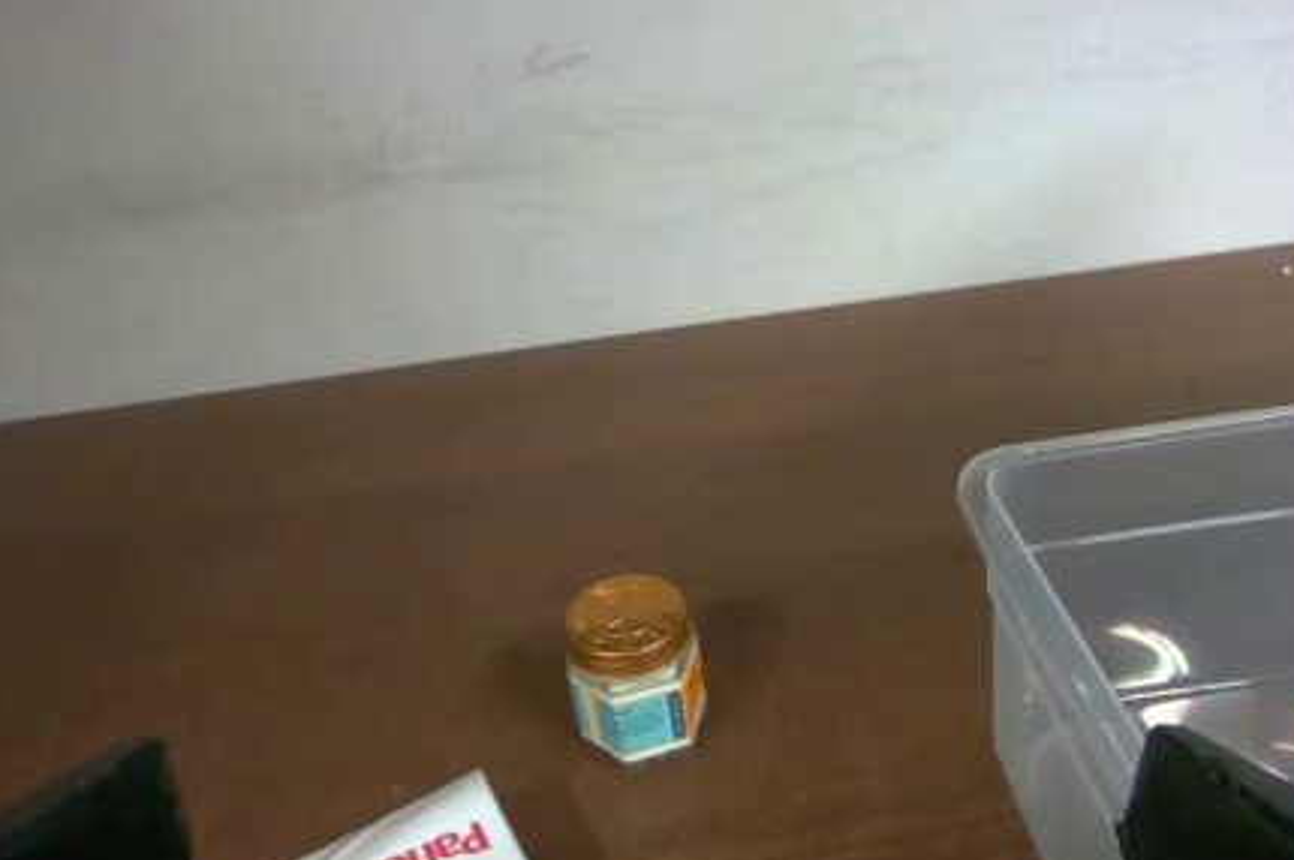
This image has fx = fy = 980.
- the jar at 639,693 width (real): 4.3 centimeters
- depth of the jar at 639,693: 30.7 centimeters
